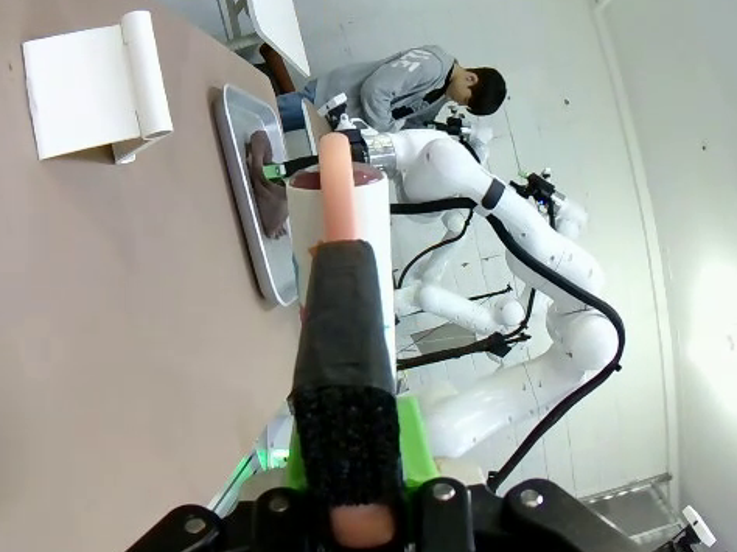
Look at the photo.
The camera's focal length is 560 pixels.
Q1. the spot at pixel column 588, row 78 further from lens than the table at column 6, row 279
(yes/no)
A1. yes

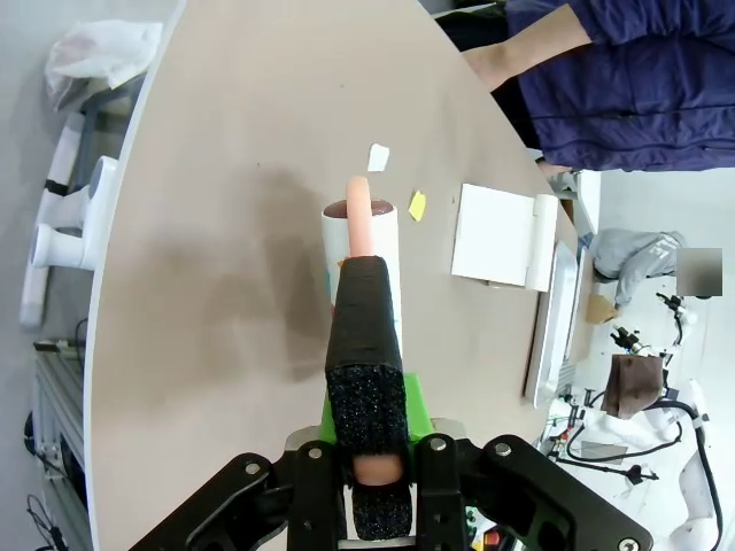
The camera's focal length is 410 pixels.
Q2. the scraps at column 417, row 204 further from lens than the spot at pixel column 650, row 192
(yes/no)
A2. no

